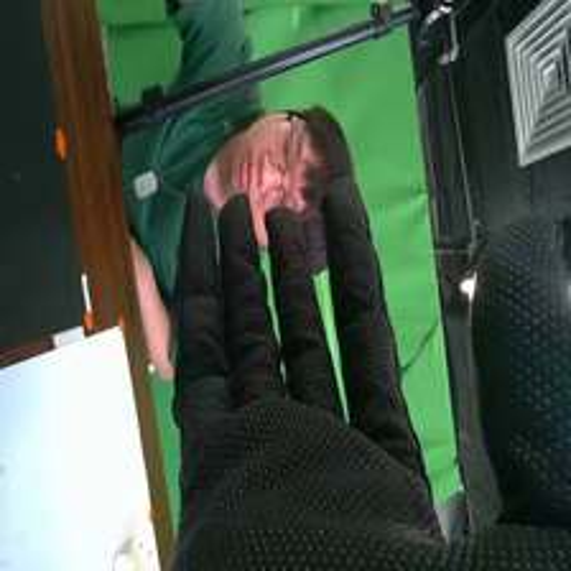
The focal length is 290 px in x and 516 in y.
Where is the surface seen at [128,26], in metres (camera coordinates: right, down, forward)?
(-0.645, -0.585, 1.155)

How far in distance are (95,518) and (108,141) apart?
29.1 centimetres

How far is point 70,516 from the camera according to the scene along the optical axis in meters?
0.25

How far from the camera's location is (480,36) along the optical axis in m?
1.95

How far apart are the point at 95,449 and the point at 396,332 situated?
1.29 m

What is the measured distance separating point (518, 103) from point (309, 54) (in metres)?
1.77

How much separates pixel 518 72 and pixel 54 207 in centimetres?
212.1

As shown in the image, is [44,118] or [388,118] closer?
[44,118]

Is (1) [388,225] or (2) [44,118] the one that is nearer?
(2) [44,118]

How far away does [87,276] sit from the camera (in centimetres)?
32.8

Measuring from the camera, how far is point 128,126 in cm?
45.2

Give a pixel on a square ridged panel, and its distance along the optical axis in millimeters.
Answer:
(544, 77), 1519 millimeters

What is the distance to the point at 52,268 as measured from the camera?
10.92 inches

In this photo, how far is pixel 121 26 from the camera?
45.21 inches

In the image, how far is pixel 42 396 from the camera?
24.5 centimetres

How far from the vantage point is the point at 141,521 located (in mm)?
358

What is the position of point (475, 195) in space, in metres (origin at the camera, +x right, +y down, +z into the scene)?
(1.406, -0.375, 2.146)
